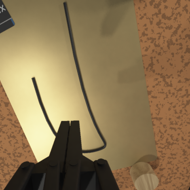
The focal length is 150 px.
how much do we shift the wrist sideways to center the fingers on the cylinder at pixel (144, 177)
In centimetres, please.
Something like 13.4 centimetres right.

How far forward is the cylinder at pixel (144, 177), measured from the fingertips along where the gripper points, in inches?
4.3 inches forward.

